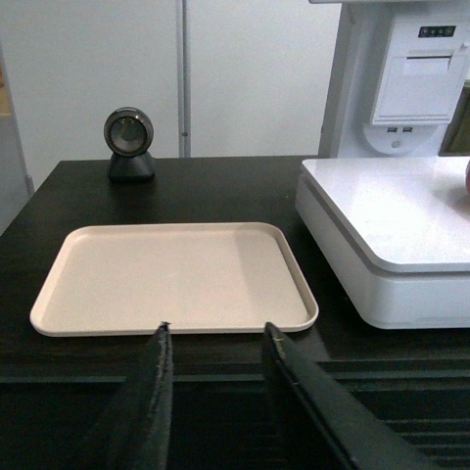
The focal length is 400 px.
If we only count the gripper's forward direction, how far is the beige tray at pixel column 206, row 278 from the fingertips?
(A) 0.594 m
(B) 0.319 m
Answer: B
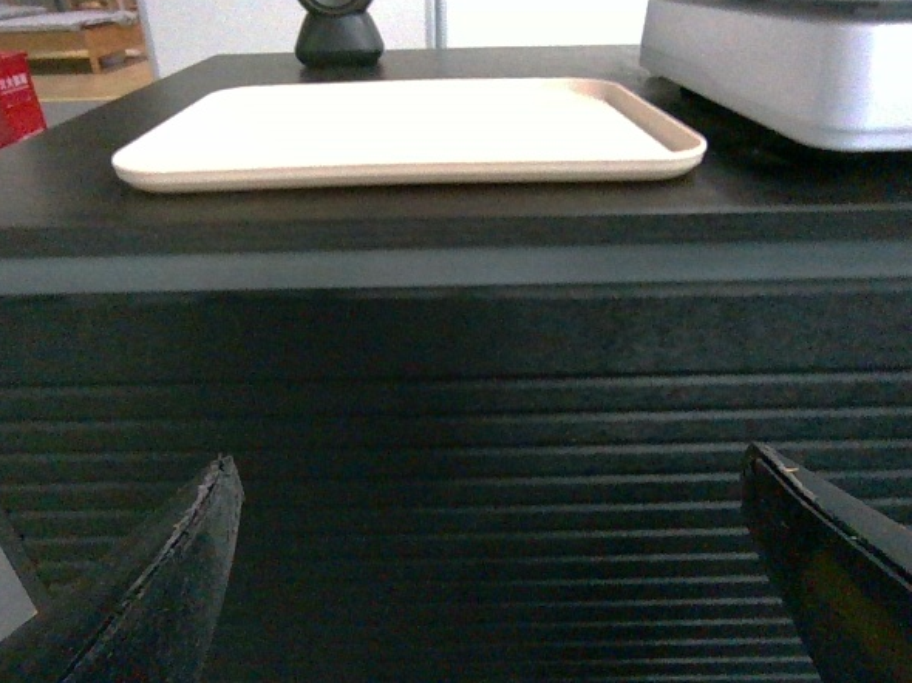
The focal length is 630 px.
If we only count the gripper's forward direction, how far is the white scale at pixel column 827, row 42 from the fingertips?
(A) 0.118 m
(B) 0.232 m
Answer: B
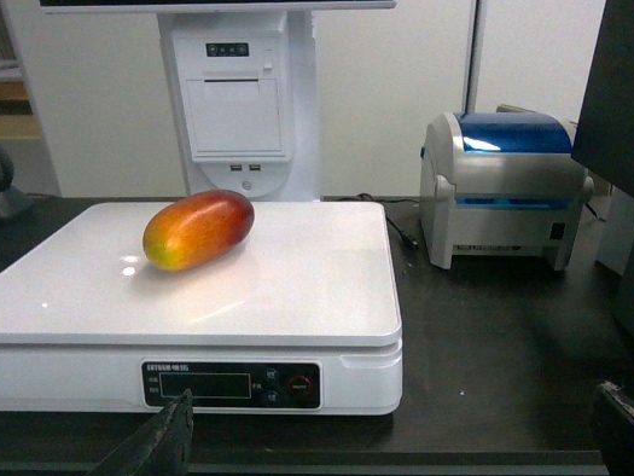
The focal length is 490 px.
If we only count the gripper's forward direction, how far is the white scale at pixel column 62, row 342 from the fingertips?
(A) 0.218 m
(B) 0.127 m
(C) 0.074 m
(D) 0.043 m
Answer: A
